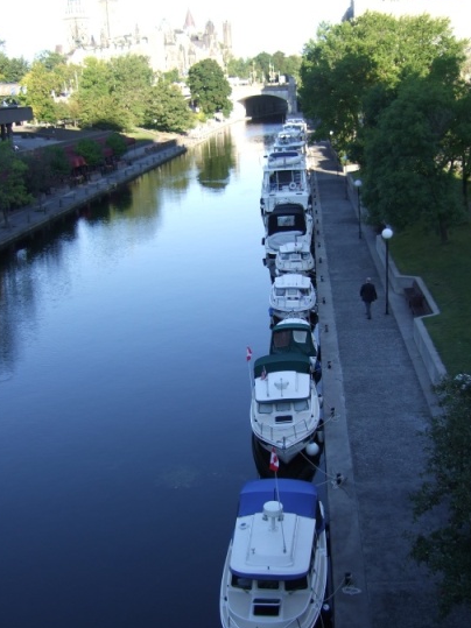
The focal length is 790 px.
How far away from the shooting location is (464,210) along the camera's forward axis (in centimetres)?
3851

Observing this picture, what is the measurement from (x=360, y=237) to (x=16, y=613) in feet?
117

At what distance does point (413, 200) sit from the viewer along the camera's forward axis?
37212 millimetres

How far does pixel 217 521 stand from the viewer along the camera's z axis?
72.0 feet

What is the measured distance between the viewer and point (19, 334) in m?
39.7

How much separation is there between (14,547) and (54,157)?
62.4 meters

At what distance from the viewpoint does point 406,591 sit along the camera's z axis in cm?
1665

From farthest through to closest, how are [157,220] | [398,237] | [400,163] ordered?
[157,220]
[398,237]
[400,163]

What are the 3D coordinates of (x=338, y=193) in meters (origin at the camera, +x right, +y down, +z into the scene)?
(8.93, -10.39, 68.59)

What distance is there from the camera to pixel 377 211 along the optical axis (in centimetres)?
4069

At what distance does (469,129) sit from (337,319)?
11911 millimetres

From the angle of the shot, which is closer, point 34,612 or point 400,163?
point 34,612

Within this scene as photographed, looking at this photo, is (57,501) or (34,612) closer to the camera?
(34,612)

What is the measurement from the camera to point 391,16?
75.7 meters

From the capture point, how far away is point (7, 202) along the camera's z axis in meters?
60.5

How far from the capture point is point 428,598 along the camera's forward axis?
16.4 m

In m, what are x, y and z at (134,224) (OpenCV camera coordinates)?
(-8.55, -7.62, 67.47)

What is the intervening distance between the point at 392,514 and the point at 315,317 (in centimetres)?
1802

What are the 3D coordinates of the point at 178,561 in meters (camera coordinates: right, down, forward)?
(-1.46, 6.38, 20.40)

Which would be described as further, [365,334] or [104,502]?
[365,334]

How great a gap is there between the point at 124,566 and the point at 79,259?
37.8m

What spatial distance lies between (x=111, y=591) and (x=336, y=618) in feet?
20.0

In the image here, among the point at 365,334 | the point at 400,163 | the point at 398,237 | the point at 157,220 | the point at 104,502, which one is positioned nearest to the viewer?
the point at 104,502
